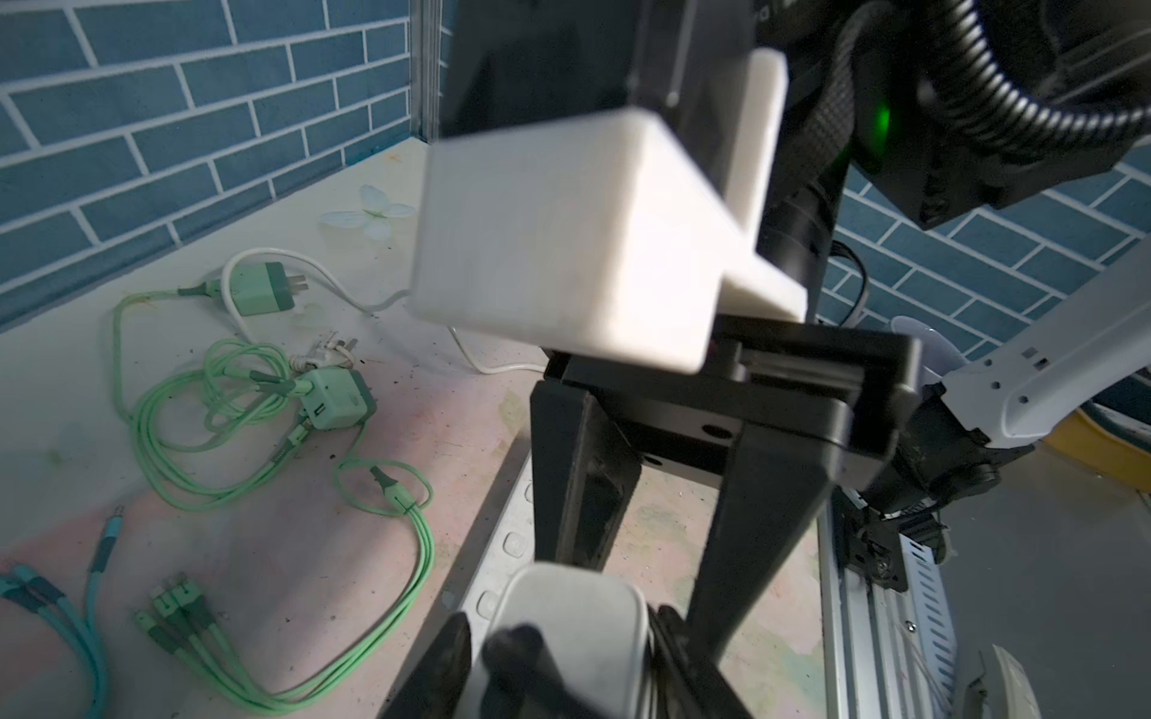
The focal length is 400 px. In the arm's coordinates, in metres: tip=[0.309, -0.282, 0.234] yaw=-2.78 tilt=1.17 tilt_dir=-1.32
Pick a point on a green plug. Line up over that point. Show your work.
Green plug: pixel (265, 288)
Spot straight below the gripper: (556, 627)
Error right in the image ≈ -0.229 m
Error up in the image ≈ 0.293 m
Image right, in the arm's axes = (cos(yaw), sin(yaw)) = (cos(-2.78), sin(-2.78)) = (-0.935, -0.354)
Image up, in the arm's axes = (-sin(yaw), cos(yaw)) = (0.354, -0.935)
Move = error right * image right + error up * image up = -0.229 * (-0.935, -0.354) + 0.293 * (0.354, -0.935) = (0.318, -0.193) m
Goal = tip + move = (0.309, -0.282) + (0.318, -0.193) = (0.627, -0.475) m
Distance to move = sqrt(0.318^2 + (-0.193)^2) = 0.372 m
Already lined up (within 0.02 m)? 0.372 >= 0.02, so no
